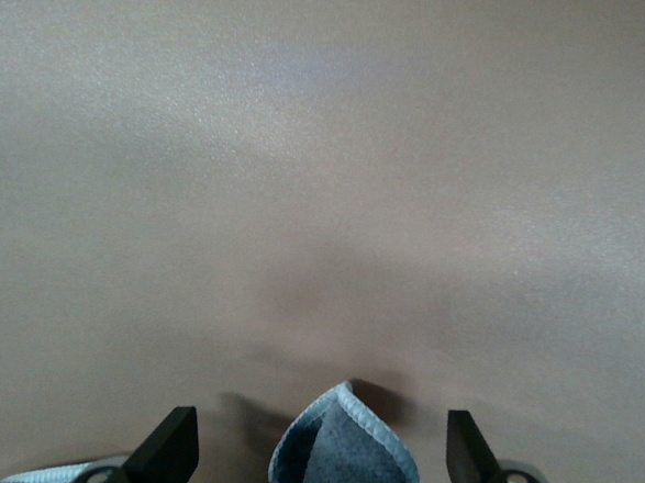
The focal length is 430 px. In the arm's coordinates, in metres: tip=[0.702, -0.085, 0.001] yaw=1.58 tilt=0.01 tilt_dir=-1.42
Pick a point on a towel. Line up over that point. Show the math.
Towel: at (347, 472)
Spot straight below the gripper: (326, 419)
Gap right in the image ≈ 0.009 m
Gap up in the image ≈ -0.002 m
Image right, in the arm's axes = (cos(yaw), sin(yaw)) = (cos(1.58), sin(1.58)) = (-0.009, 1.000)
Image up, in the arm's axes = (-sin(yaw), cos(yaw)) = (-1.000, -0.009)
Move = gap right × image right + gap up × image up = 0.009 × (-0.009, 1.000) + (-0.002) × (-1.000, -0.009) = (0.002, 0.009) m
New position = tip + move = (0.702, -0.085) + (0.002, 0.009) = (0.704, -0.076) m
Length of the move = √(0.002² + 0.009²) = 0.009 m
Lined up to begin with (within 0.02 m)? 0.009 < 0.02, so yes
